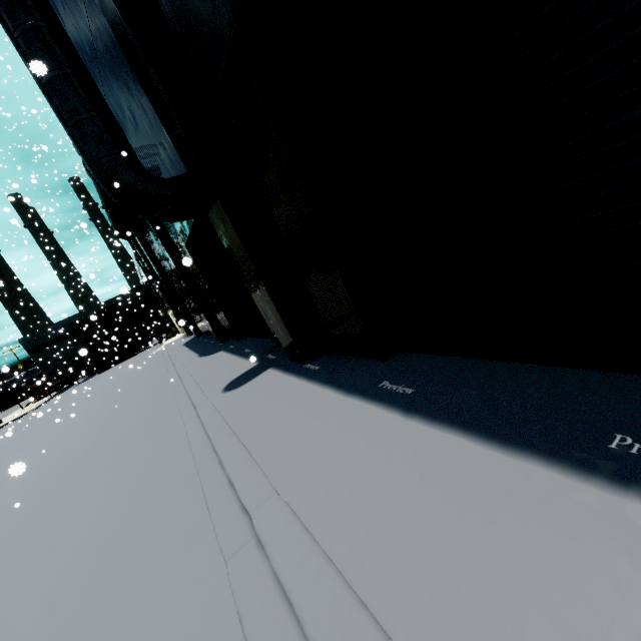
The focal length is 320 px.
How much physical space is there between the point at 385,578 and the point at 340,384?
3.10m

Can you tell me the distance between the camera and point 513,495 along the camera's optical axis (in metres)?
2.19

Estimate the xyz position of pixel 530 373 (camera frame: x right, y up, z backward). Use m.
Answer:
(2.14, -0.54, -3.27)

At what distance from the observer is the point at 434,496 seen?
247cm

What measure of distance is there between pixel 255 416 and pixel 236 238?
338 cm

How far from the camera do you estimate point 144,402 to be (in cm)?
1248

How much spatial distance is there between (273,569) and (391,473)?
122 centimetres

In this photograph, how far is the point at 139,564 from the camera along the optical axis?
12.4 ft

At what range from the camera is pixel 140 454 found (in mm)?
7238

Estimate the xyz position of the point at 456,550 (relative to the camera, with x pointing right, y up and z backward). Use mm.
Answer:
(867, -1468, -2047)

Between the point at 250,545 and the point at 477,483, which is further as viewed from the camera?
the point at 250,545

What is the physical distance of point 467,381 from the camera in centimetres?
362

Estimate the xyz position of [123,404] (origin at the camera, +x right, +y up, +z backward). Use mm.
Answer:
(-8746, -3716, -14242)

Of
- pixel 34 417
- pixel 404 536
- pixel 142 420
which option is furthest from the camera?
pixel 34 417

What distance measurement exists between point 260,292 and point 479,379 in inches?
181

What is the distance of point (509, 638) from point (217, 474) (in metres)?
3.97

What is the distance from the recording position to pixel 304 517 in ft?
9.48

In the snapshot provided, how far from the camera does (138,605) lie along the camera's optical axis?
3.19 meters

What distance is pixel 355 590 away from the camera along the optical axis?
211 centimetres

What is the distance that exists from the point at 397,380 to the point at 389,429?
3.39 feet

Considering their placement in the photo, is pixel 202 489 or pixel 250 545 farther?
pixel 202 489

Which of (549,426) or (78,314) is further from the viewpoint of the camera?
(78,314)

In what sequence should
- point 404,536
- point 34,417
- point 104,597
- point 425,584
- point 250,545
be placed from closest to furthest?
1. point 425,584
2. point 404,536
3. point 250,545
4. point 104,597
5. point 34,417
